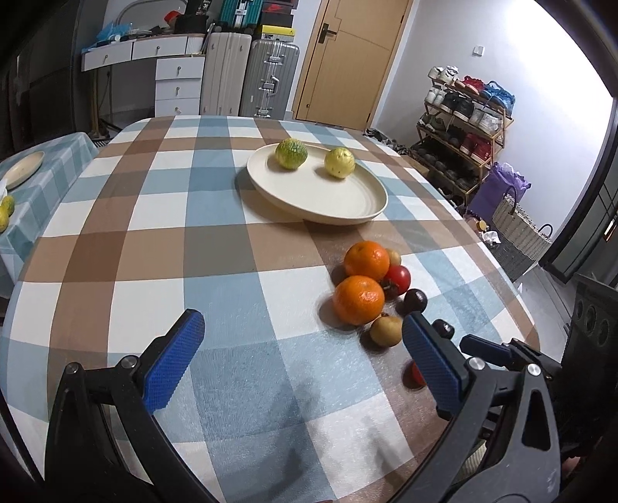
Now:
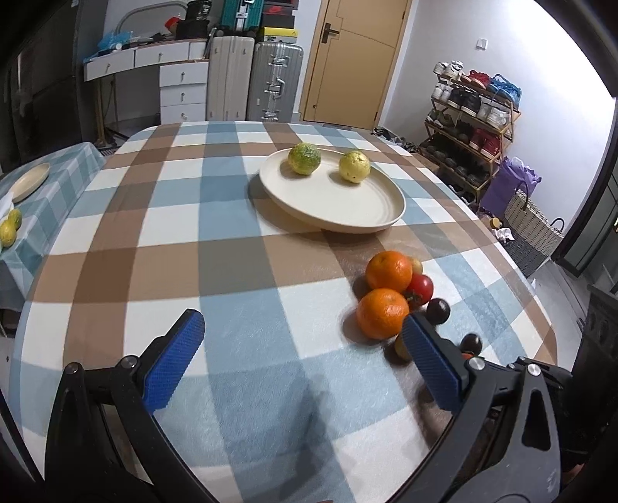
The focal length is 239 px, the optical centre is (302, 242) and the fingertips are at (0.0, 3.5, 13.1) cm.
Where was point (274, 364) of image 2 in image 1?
[251, 344]
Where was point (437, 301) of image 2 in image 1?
[414, 291]
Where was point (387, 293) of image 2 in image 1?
[362, 280]
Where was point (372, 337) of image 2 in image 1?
[347, 322]
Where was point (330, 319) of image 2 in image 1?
[307, 304]
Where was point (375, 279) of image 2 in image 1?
[351, 266]
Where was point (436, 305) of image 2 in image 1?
[413, 296]
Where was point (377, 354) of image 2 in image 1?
[352, 339]
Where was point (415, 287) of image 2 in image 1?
[391, 277]
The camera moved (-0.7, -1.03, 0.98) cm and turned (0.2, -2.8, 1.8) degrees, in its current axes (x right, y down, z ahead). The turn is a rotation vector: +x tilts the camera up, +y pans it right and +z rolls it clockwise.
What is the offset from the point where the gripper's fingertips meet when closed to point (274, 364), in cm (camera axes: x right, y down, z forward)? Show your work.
Same point in image 1: (251, 344)
Lens distortion: too large to triangulate
Estimated depth ~ 15.0 cm
Right of the camera ~ -1.9 cm
Down from the camera ~ 8.5 cm
Offset = (right, down, depth) - fingertips = (-1.9, 8.5, 15.0) - (0.0, 3.5, 13.1) = (-1.9, 5.0, 1.9) cm
Between the fingers? no
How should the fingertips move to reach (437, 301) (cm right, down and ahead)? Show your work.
Same point in image 1: (414, 291)
Lens distortion: too large to triangulate
Estimated depth ~ 19.1 cm
Right of the camera ~ 12.6 cm
Down from the camera ~ 5.4 cm
Offset = (right, down, depth) - fingertips = (12.6, 5.4, 19.1) - (0.0, 3.5, 13.1) = (12.6, 1.9, 6.0) cm
Between the fingers? no
